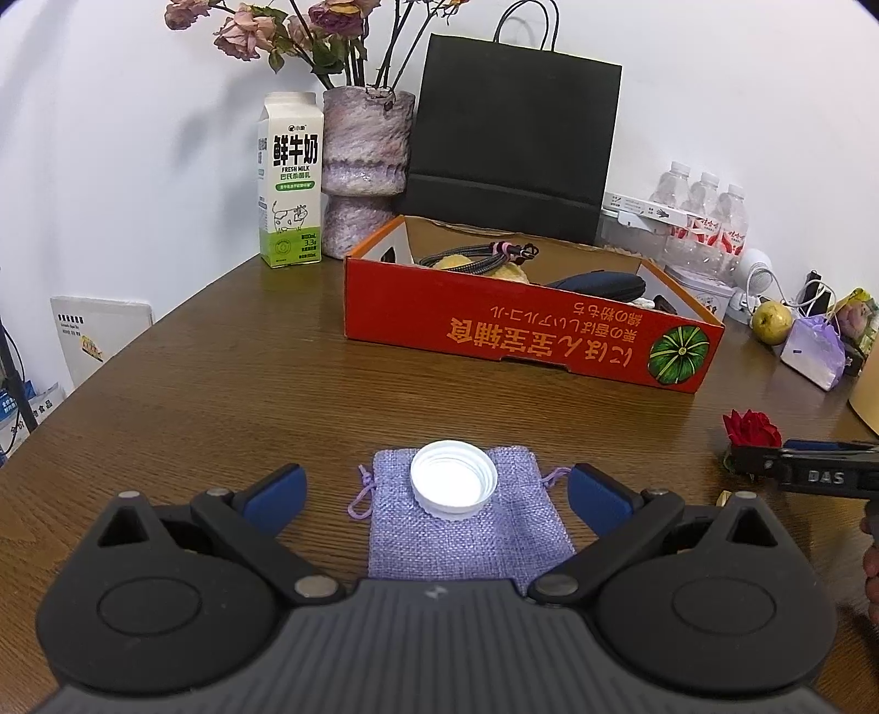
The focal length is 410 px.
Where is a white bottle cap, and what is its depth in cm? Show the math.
Pixel: (453, 477)
Edges: (410, 480), (497, 480)
Span in pixels = 497 - 410 = 87 px
Real span ≈ 4.1 cm
Distance = focal length × real span / span in pixels = 410 × 4.1 / 87 = 19.3 cm
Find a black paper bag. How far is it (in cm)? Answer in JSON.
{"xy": [514, 127], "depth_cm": 44.5}
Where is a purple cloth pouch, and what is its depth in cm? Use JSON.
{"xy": [517, 536], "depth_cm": 18.2}
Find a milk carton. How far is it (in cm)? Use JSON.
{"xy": [291, 122], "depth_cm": 41.1}
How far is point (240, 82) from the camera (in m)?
0.507
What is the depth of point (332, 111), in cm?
43.9
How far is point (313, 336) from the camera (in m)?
0.342
